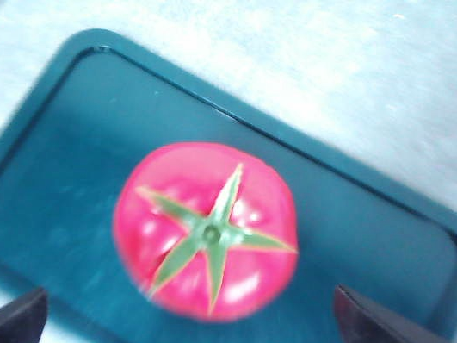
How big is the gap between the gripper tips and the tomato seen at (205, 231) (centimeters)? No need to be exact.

3 centimeters

